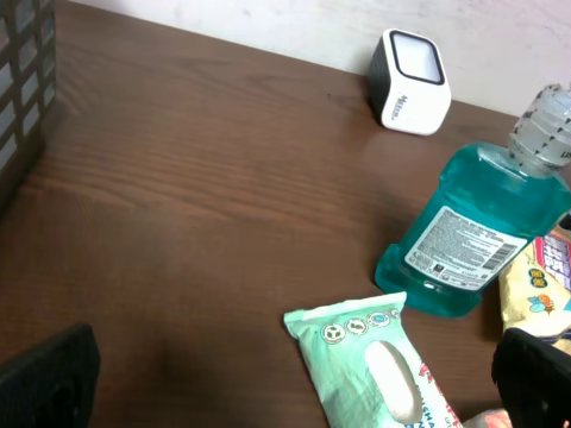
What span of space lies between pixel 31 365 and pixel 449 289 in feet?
0.830

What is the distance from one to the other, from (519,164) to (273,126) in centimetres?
26.7

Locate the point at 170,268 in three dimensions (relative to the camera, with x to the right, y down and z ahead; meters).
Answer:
(-0.077, 0.036, 0.265)

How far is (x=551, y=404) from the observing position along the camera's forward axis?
2.88 inches

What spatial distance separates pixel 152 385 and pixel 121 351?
0.027 metres

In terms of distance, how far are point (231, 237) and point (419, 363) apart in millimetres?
159

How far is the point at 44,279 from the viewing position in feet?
0.777

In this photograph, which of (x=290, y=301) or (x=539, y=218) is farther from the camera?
(x=290, y=301)

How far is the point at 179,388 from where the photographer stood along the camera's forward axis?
21.3 cm

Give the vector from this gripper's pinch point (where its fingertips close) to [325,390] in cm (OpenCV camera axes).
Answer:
(1.9, 6.7, 12.4)

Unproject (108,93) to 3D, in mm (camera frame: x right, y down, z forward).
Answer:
(-172, -118, 385)

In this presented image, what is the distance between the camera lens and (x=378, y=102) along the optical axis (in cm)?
48.7

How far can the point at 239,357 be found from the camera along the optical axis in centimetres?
23.3

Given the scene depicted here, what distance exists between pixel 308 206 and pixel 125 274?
160 mm

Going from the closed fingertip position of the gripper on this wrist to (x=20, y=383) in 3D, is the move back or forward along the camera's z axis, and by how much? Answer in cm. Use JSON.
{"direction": "back", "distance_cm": 2.4}

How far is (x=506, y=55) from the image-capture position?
570mm

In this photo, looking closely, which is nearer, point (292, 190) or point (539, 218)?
point (539, 218)

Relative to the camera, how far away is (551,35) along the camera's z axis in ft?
1.807

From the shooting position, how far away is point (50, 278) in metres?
0.238

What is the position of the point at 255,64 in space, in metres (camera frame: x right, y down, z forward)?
(-0.039, -0.197, 0.512)

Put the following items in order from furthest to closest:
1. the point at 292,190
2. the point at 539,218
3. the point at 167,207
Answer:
the point at 292,190
the point at 167,207
the point at 539,218

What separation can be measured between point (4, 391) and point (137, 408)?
6.06 inches

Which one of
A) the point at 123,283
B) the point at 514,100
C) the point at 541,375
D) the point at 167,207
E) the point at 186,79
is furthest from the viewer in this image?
the point at 514,100

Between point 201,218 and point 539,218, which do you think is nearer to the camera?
point 539,218

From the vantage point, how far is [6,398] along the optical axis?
68 mm

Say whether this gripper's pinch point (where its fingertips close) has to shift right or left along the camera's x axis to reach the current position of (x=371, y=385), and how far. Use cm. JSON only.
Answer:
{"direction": "right", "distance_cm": 4.2}

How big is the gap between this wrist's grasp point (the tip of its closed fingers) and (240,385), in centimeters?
14.6
